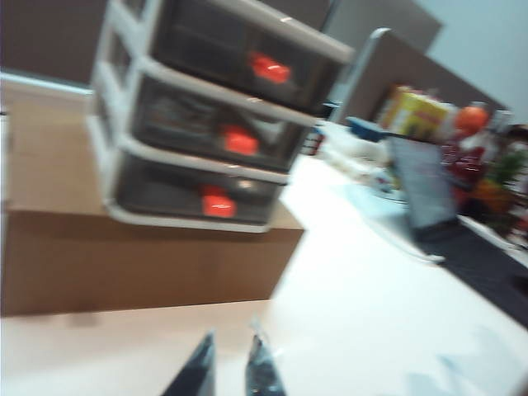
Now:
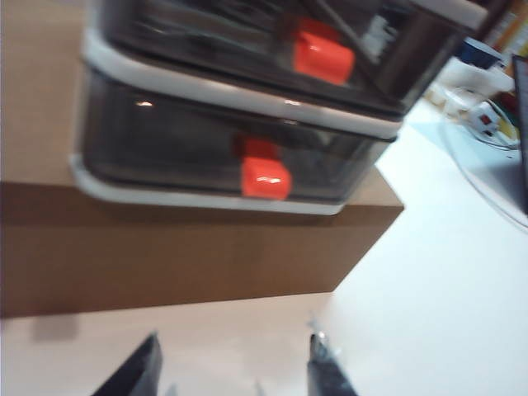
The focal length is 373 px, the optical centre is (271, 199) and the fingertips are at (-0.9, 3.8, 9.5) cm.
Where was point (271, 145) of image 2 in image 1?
[218, 189]
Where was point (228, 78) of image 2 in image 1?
[192, 154]
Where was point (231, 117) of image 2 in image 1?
[197, 172]
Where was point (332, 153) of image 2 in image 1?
[255, 193]
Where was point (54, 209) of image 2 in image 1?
[95, 230]
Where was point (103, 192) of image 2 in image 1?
[127, 218]
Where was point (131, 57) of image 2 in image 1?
[145, 144]
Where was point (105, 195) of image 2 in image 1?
[127, 219]
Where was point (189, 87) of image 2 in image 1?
[174, 158]
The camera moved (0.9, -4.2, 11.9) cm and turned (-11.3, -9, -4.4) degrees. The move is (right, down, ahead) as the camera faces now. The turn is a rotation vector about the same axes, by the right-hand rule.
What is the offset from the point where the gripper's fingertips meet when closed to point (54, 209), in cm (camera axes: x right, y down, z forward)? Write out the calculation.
Same point in image 1: (95, 230)
Lens distortion: small
Corrected for the turn = (95, 230) rotated by (11.3, 9, 4.4) degrees = (162, 146)
Disparity in x = 162 − 54 = 108 px
Pixels from centre = 162 − 271 = -109 px
Depth = (focal length × move right − pixels from centre × move ahead) / disparity = (373 × 0.9 − (-109) × 11.9) / 108 = (335.7 − (-1297.1)) / 108 = 1632.8 / 108 = 15.1 cm
Right of the camera = (x − centre x) × depth / focal length = (54 − 271) × 15.1 / 373 = -8.8 cm
Down from the camera = (y − centre y) × depth / focal length = (209 − 199) × 15.1 / 373 = 0.4 cm
From the fingertips = (right, down, depth) − fingertips = (-8.8, 0.4, 15.1) − (-0.9, 3.8, 9.5) = (-7.9, -3.4, 5.6) cm
Between the fingers? no
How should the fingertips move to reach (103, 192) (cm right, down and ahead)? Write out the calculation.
Same point in image 1: (127, 218)
Lens distortion: small
Corrected for the turn = (127, 218) rotated by (11.3, 9, 4.4) degrees = (192, 136)
Disparity in x = 192 − 103 = 89 px
Pixels from centre = 192 − 271 = -79 px
Depth = (focal length × move right − pixels from centre × move ahead) / disparity = (373 × 0.9 − (-79) × 11.9) / 89 = (335.7 − (-940.1)) / 89 = 1275.8 / 89 = 14.3 cm
Right of the camera = (x − centre x) × depth / focal length = (103 − 271) × 14.3 / 373 = -6.4 cm
Down from the camera = (y − centre y) × depth / focal length = (192 − 199) × 14.3 / 373 = -0.3 cm
From the fingertips = (right, down, depth) − fingertips = (-6.4, -0.3, 14.3) − (-0.9, 3.8, 9.5) = (-5.5, -4.1, 4.8) cm
Between the fingers? no
